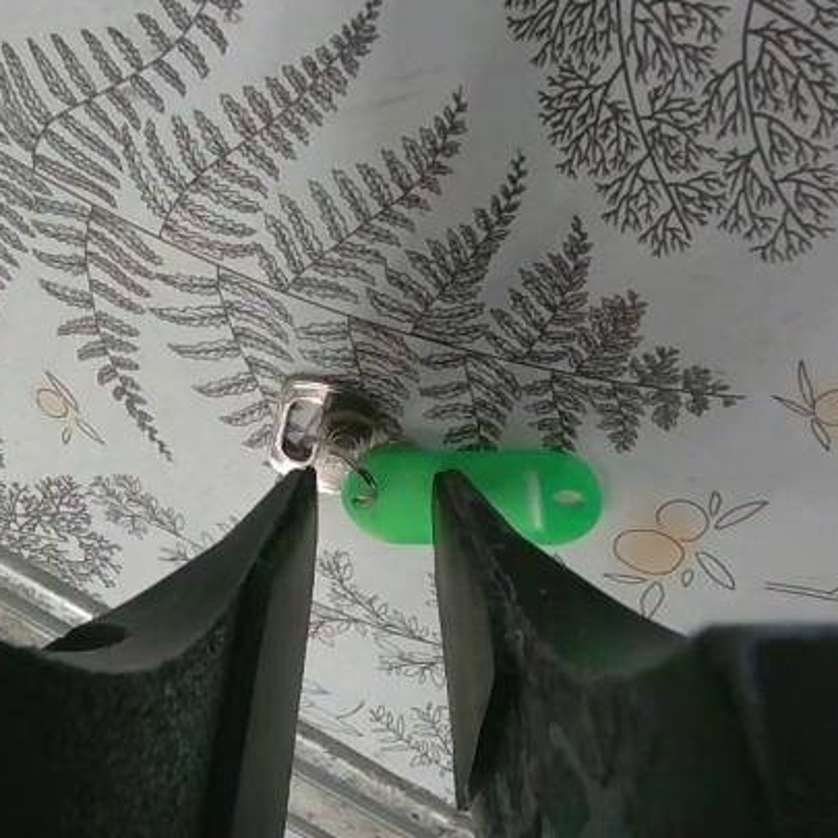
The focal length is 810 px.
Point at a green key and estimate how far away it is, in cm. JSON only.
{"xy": [545, 493], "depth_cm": 14.8}
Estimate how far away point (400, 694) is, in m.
0.196
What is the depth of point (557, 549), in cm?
15.8
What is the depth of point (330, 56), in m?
0.117
